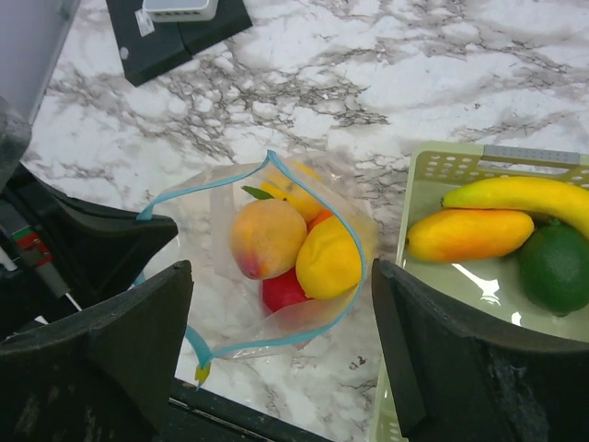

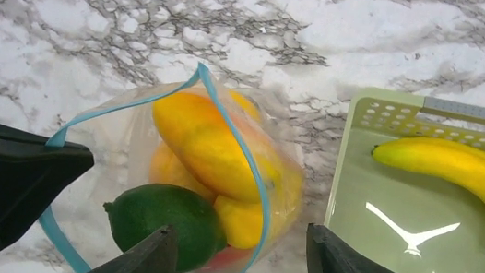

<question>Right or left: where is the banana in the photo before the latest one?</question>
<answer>right</answer>
